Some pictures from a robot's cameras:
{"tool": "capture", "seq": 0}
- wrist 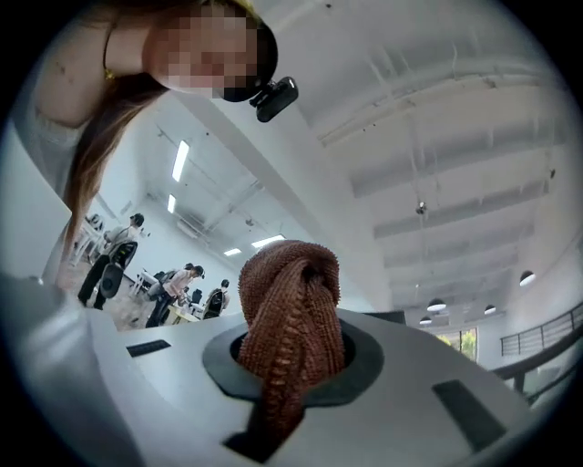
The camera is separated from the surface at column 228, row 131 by 0.91 meters.
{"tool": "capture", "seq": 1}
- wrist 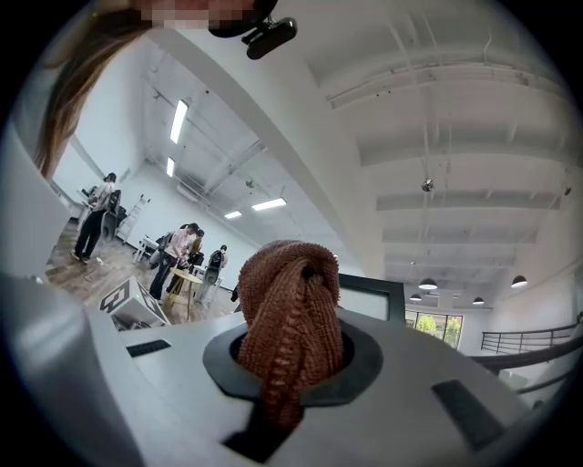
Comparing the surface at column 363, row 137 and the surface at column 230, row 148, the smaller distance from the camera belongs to the surface at column 363, row 137.
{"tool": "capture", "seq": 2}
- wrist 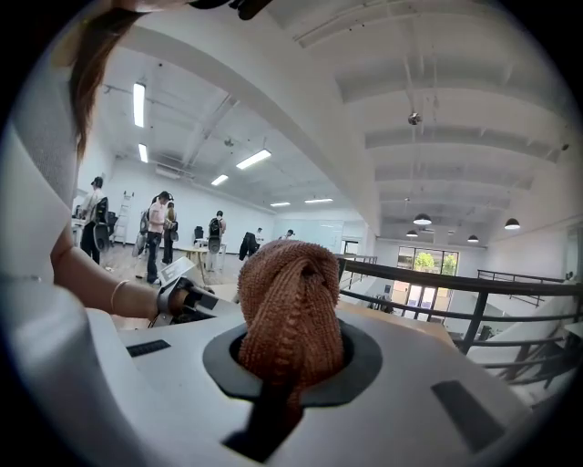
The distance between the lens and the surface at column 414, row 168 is 3.02 meters.
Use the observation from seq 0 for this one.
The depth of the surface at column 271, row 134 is 1.17 meters.
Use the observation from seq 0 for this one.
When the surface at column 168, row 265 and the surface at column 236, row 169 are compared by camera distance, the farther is the surface at column 168, row 265.
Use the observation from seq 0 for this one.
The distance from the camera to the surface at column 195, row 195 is 4.05 meters.
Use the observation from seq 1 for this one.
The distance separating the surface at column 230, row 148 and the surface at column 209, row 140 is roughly 0.63 meters.
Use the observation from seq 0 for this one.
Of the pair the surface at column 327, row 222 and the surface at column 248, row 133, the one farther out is the surface at column 327, row 222.
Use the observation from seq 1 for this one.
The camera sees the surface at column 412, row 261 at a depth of 4.43 meters.
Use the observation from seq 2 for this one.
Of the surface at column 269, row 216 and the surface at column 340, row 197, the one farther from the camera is the surface at column 269, row 216.
